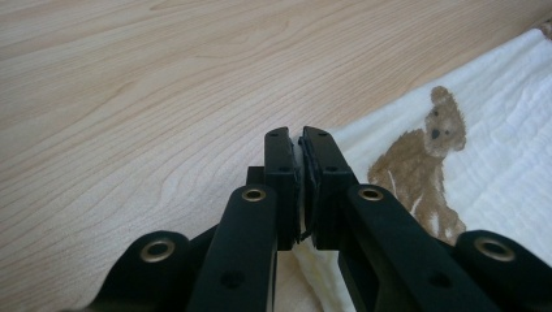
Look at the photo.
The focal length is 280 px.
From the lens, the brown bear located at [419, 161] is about 6.5 inches away.
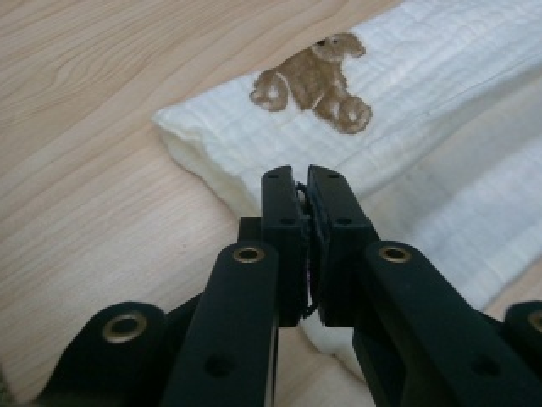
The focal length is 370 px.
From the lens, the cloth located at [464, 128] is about 7.2 inches away.
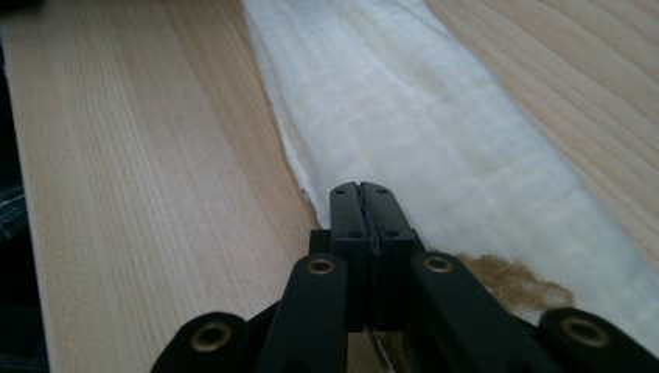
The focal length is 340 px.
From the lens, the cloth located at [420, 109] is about 5.1 inches away.
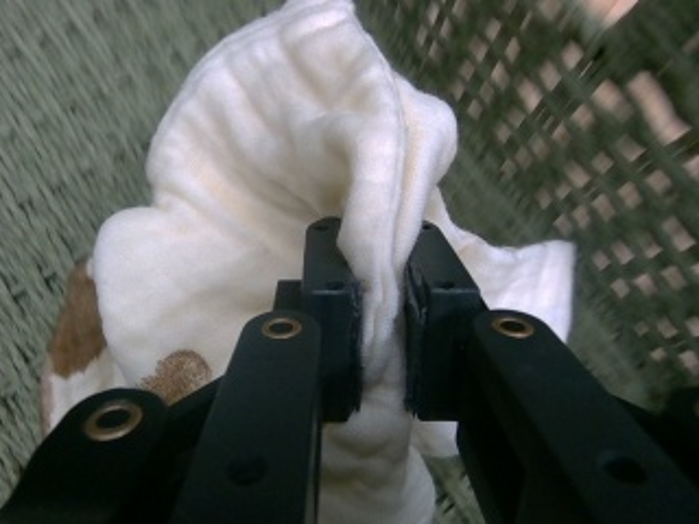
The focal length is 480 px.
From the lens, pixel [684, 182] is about 4.9 inches away.
